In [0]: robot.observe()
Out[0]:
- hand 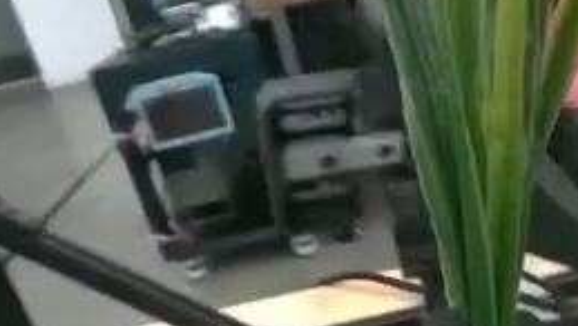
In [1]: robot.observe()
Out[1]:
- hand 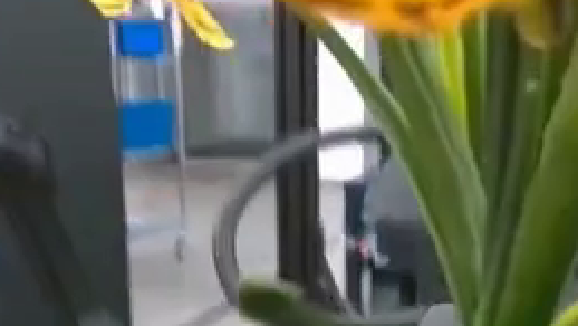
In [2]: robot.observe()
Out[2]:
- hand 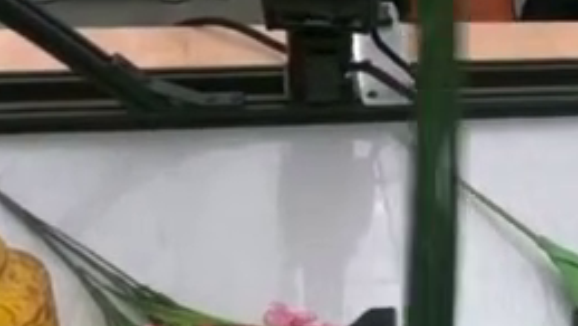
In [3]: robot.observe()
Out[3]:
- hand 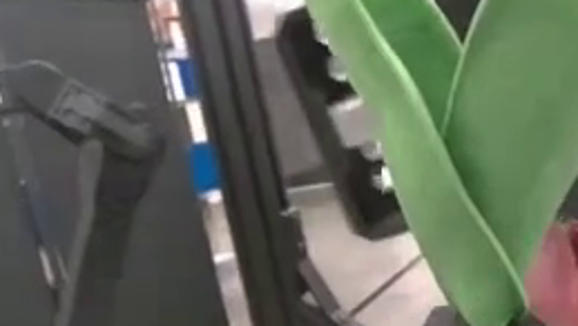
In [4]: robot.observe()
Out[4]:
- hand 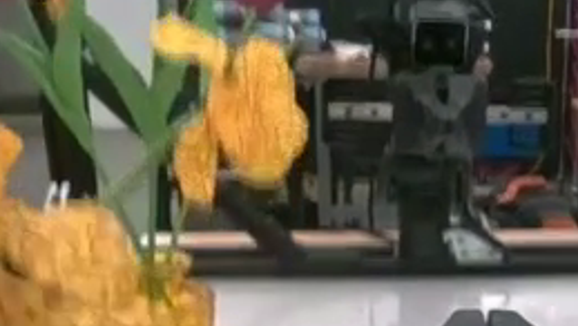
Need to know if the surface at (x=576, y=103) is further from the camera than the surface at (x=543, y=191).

Yes.

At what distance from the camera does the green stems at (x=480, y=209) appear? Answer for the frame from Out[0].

0.09 metres.

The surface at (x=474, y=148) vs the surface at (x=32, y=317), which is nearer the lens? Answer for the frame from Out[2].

The surface at (x=32, y=317).

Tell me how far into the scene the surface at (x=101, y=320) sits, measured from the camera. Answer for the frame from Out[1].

0.85 metres.

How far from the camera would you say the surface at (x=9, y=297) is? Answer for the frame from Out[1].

2.67 metres.

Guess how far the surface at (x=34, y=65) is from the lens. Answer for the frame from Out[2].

0.72 metres.

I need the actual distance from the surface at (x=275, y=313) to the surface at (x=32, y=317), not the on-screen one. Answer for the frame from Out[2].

0.12 metres.

